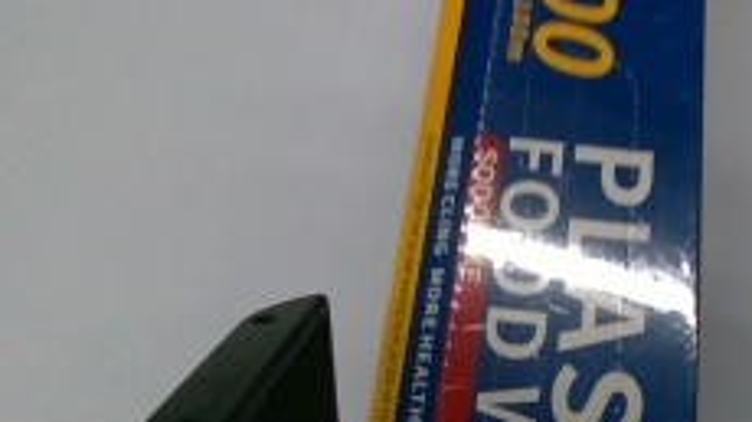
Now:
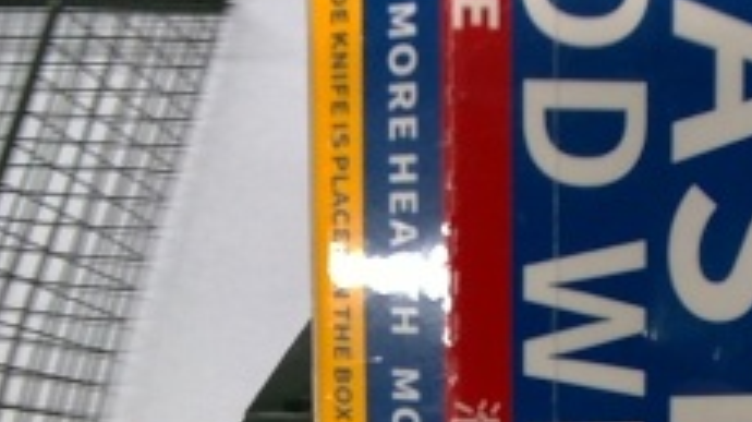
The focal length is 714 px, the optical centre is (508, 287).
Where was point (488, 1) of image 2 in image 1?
moved
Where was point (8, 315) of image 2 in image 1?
out of view
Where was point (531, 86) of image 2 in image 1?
moved
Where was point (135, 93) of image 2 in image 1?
out of view
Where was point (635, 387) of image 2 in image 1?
moved
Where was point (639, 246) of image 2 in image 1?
moved
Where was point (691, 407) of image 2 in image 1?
moved
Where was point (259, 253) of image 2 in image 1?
out of view
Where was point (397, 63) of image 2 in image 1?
moved
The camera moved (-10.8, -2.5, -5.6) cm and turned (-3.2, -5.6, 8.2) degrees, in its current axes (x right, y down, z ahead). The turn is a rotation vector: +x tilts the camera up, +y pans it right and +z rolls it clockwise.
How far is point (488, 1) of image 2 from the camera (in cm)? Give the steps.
In image 1: it moved, so can't triangulate
Depth ≈ 5.2 cm
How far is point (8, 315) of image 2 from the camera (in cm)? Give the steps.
In image 1: out of view, so can't triangulate
Depth ≈ 30.4 cm
